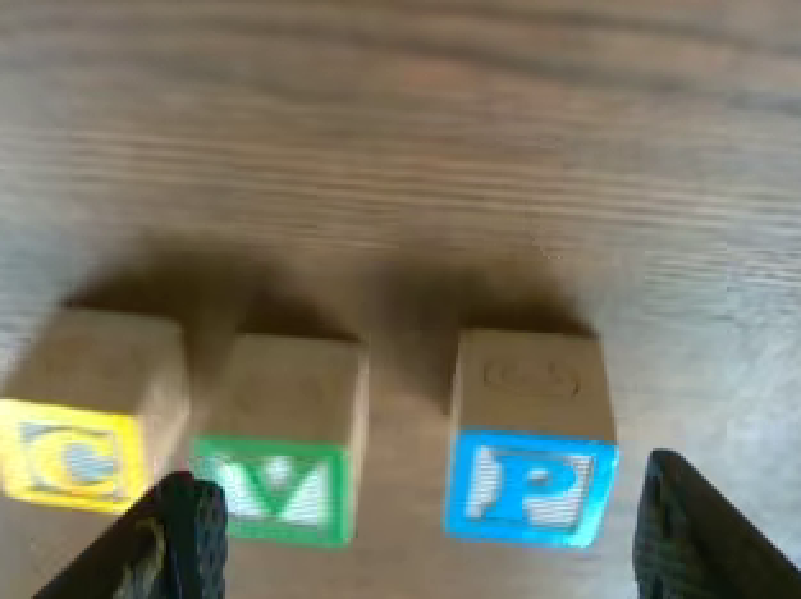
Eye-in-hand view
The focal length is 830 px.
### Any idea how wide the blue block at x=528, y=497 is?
3.0 cm

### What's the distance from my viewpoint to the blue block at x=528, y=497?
15.8 cm

